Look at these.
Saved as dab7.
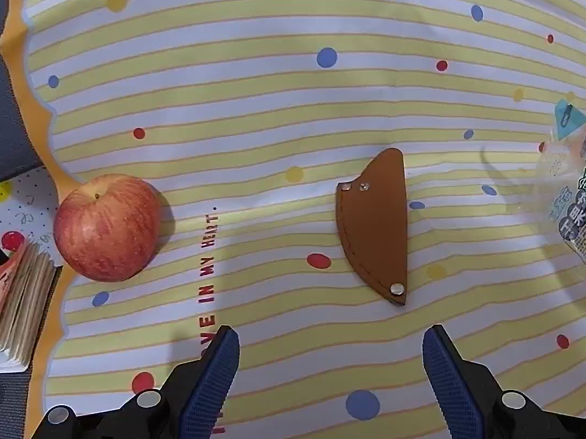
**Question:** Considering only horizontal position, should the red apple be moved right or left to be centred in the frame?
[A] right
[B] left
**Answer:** [A]

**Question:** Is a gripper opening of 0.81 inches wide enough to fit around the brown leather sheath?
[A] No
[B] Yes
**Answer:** [A]

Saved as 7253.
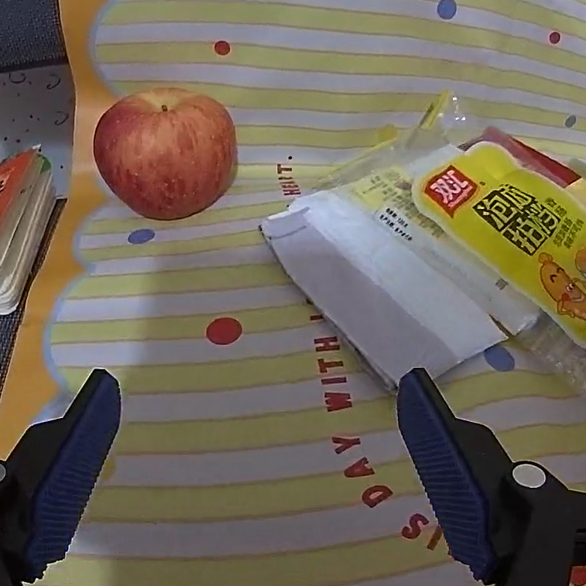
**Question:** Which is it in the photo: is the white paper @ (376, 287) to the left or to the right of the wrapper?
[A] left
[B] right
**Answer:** [A]

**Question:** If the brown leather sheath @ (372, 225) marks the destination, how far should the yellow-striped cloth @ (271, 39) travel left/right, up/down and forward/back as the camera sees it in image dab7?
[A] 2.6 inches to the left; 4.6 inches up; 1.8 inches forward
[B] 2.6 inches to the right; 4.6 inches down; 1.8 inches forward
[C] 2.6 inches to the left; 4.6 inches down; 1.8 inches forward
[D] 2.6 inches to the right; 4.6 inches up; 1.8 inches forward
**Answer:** [B]

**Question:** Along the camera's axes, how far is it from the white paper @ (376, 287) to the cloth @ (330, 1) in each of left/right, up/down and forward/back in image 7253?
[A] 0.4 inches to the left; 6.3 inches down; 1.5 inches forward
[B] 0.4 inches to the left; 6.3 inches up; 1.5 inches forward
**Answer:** [B]

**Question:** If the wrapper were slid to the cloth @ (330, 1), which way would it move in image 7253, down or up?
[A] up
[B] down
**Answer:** [A]

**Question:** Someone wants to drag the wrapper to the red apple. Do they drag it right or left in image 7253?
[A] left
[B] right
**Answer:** [A]

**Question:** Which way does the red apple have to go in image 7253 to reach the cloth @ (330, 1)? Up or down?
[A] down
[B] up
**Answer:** [B]

